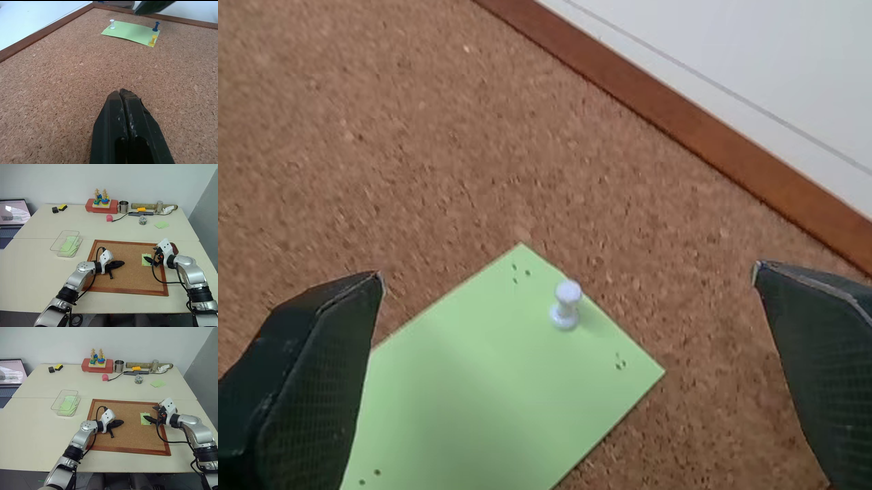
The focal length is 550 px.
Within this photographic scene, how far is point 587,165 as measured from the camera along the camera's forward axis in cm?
17.1

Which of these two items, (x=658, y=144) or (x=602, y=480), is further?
(x=658, y=144)

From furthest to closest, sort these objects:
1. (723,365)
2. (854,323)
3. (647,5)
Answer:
(647,5)
(723,365)
(854,323)

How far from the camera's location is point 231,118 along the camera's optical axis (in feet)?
0.564

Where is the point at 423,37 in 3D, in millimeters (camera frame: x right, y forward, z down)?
(-46, 201, -79)

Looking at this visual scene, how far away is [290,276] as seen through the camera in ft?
0.466

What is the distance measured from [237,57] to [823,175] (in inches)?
8.44

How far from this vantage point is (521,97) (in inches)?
7.34

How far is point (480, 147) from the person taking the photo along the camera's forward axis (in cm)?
17.2

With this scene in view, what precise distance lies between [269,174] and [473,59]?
8.3 cm

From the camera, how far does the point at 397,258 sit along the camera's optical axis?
148 mm

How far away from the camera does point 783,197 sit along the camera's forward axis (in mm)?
167

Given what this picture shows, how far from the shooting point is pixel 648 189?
168 mm

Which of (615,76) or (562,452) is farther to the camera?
(615,76)

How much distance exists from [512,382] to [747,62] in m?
0.172

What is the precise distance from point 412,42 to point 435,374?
131mm

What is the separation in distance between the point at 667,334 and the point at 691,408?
0.063ft

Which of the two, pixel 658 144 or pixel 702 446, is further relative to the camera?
pixel 658 144

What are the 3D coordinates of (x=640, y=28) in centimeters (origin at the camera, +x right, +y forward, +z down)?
(4.2, 23.3, -9.4)

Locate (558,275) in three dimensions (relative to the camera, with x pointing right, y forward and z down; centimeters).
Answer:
(0.4, 14.8, 0.8)

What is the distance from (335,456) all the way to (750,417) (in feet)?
0.312

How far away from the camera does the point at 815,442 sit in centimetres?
8.6

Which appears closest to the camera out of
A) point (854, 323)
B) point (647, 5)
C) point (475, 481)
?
point (854, 323)
